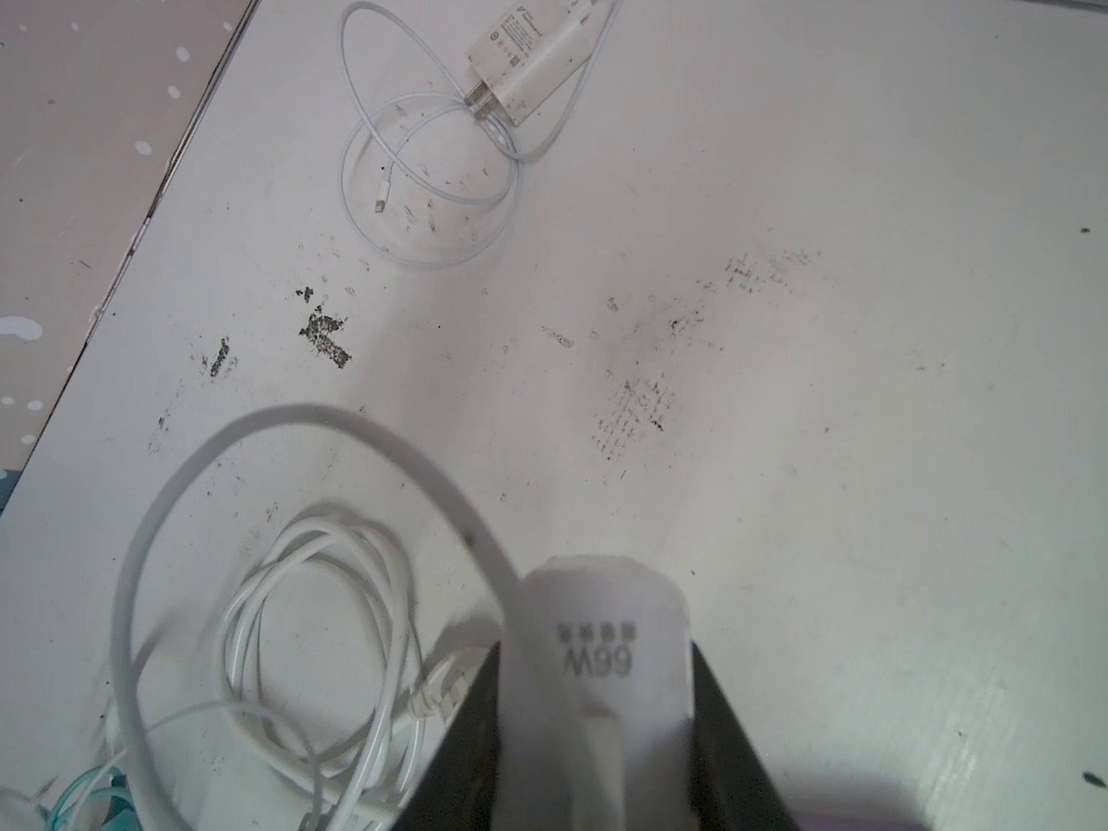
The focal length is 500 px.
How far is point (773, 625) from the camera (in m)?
0.21
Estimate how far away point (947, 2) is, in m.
0.23
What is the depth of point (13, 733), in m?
0.34
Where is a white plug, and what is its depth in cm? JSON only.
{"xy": [531, 50], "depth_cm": 27.1}
